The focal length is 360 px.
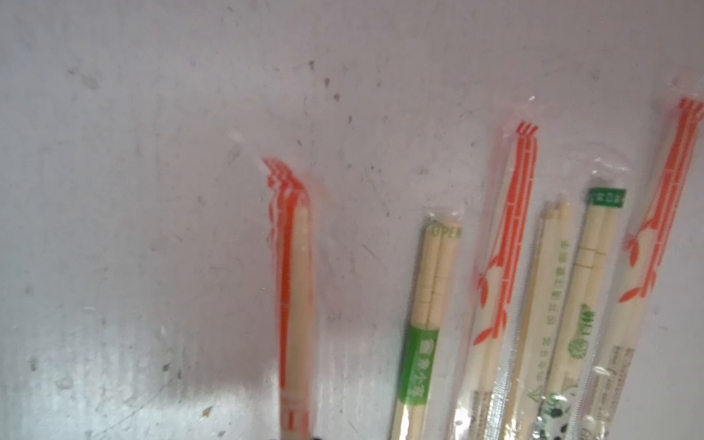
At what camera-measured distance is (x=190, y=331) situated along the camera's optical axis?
0.102m

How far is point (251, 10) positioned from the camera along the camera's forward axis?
10.0 centimetres

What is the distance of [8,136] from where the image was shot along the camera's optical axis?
8.1 centimetres

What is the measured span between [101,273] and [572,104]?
16.1 cm

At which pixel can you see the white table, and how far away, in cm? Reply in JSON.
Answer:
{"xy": [24, 159], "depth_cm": 8.3}

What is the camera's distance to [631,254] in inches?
6.18

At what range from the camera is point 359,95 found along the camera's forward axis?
0.371 feet

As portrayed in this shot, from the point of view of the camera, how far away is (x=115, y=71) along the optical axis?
8.9 cm

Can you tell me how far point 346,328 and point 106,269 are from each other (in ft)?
0.253

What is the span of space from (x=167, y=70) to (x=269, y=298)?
6.7 cm

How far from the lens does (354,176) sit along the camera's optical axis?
0.116m

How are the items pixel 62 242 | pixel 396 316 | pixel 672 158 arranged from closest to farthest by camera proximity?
pixel 62 242, pixel 396 316, pixel 672 158

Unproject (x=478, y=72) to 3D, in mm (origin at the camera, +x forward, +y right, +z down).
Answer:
(126, 39, -43)

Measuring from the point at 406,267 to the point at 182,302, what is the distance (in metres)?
0.075

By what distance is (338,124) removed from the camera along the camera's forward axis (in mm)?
112

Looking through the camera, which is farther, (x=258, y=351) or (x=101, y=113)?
(x=258, y=351)

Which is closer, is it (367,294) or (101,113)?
(101,113)

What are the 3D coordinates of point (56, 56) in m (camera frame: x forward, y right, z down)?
(0.084, -0.074, -0.038)
